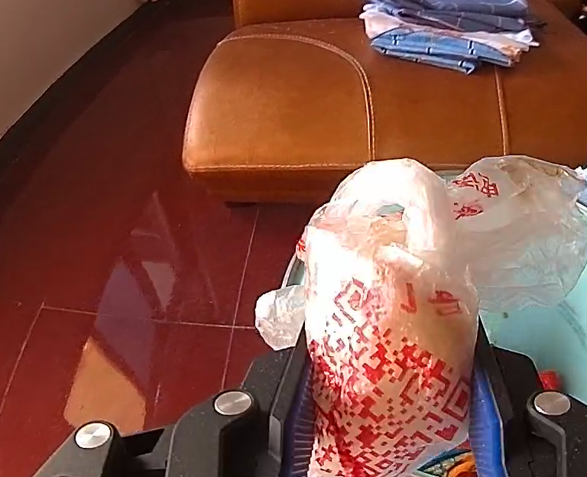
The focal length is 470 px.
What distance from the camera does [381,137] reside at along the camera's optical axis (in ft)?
2.706

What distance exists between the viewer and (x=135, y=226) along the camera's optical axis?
3.948 ft

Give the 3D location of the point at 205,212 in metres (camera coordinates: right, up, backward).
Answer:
(-0.230, 0.065, -1.212)

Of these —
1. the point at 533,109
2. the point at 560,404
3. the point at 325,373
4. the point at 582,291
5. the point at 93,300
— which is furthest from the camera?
the point at 93,300

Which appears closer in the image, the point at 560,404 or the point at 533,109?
the point at 560,404

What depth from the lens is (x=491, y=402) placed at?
0.257 feet

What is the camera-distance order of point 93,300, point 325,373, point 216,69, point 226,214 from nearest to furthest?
point 325,373 → point 216,69 → point 93,300 → point 226,214

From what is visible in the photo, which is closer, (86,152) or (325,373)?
(325,373)

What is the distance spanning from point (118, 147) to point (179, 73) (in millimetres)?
529

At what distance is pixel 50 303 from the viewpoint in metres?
1.038

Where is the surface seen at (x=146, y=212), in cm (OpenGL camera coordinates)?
(-40.2, 6.3, -124.0)

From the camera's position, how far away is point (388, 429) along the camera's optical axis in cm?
8.7

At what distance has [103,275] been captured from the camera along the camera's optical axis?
1090 millimetres

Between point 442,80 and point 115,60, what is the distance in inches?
67.33

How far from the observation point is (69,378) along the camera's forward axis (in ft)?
2.924

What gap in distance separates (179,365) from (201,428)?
2.895 feet

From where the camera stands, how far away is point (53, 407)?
84.0 cm

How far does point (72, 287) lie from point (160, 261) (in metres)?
0.237

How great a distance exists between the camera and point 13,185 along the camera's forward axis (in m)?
1.391

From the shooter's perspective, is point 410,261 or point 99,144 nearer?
point 410,261

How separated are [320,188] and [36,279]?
0.785 m

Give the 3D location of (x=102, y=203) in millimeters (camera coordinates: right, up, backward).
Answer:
(-560, 89, -1290)

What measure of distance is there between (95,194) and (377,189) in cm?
136.0
